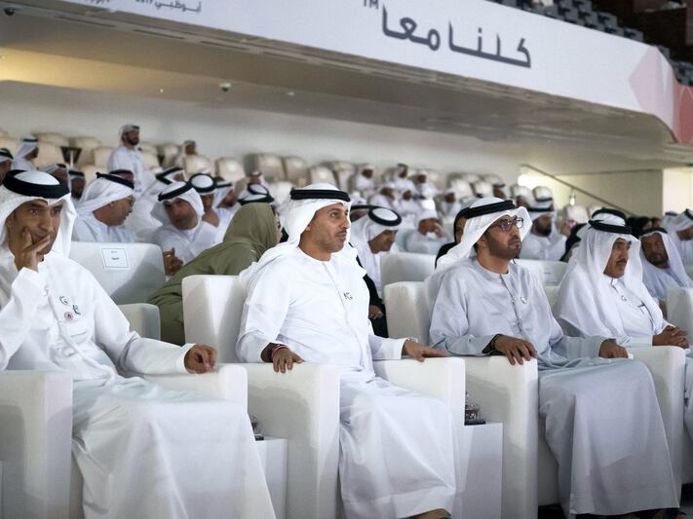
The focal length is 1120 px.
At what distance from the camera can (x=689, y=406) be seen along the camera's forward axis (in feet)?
15.3

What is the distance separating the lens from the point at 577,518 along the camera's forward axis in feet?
13.8

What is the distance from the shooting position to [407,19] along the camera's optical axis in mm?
9935

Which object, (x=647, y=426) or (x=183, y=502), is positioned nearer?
(x=183, y=502)

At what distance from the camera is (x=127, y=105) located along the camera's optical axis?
1370 centimetres

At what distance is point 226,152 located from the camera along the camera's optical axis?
14.7 meters

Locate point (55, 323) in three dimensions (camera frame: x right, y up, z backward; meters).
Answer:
(-0.89, -0.20, -3.43)

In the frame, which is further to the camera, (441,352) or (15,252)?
(441,352)

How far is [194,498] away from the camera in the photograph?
3017 mm

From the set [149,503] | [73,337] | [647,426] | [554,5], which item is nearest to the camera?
[149,503]

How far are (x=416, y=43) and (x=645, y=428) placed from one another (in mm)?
6342

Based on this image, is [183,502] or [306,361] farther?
[306,361]

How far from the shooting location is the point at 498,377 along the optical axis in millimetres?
4099

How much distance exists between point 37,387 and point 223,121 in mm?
12034

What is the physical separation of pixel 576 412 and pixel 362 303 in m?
0.87

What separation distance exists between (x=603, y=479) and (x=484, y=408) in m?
0.50

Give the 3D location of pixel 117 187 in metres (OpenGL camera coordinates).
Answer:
(-1.20, 0.38, -5.90)

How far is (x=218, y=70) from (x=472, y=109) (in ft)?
12.0

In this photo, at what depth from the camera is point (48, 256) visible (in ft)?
11.6

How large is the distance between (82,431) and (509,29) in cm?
878

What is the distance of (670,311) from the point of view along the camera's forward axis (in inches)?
221

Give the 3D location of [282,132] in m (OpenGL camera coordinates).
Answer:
(-0.88, 1.73, -15.29)

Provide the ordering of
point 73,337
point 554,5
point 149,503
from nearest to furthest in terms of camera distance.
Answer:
point 149,503 → point 73,337 → point 554,5
